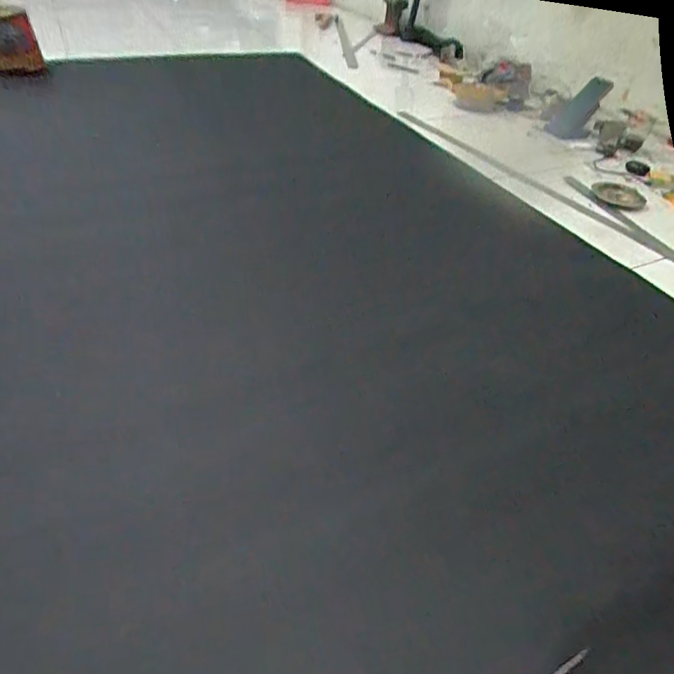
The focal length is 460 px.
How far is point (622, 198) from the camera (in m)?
1.04
